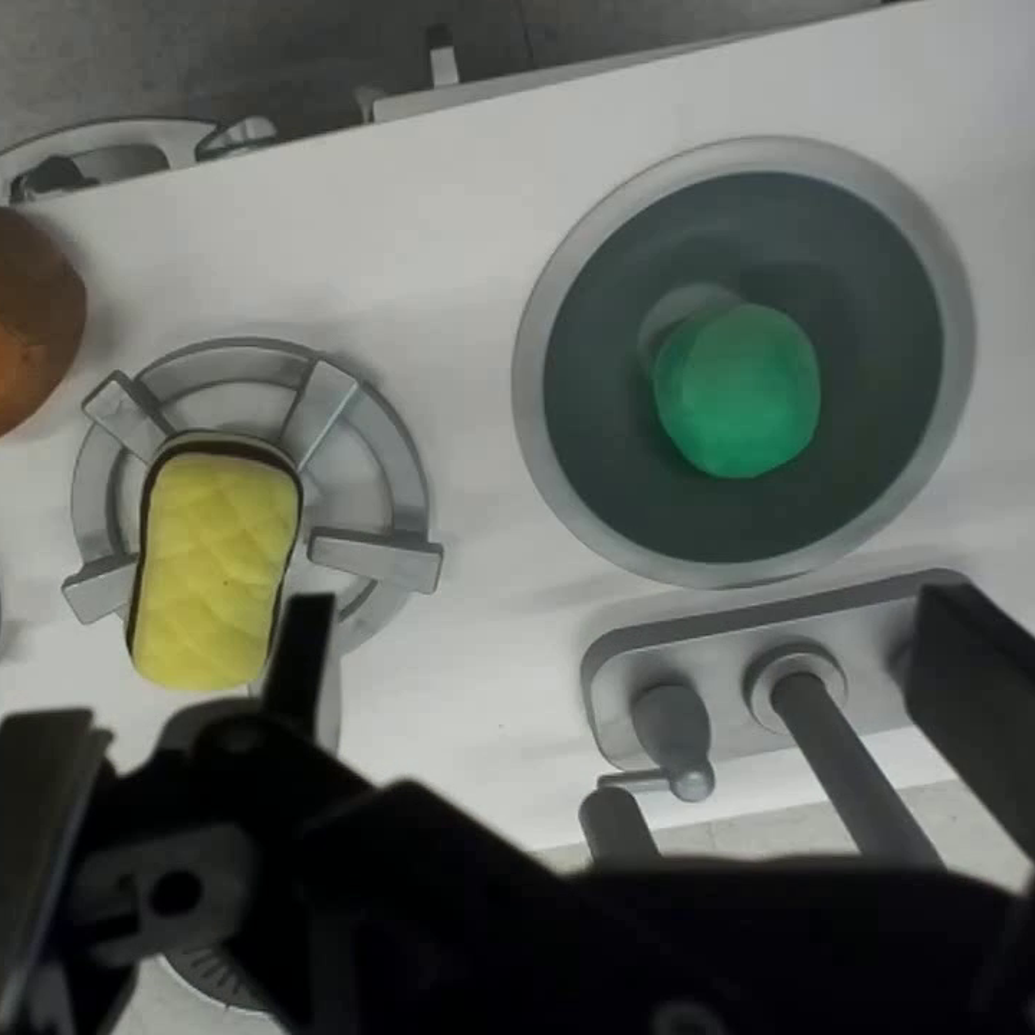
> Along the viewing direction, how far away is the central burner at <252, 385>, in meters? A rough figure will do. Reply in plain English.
The central burner at <252, 385> has a depth from the camera of 0.37 m.
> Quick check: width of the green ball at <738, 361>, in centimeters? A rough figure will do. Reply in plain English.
For the green ball at <738, 361>, the width is 6 cm.
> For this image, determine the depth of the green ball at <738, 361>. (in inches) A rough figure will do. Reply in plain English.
The green ball at <738, 361> appears at a camera distance of 14 in.
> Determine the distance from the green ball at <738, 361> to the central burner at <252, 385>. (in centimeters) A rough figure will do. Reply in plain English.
The actual distance between the green ball at <738, 361> and the central burner at <252, 385> is close to 17 cm.
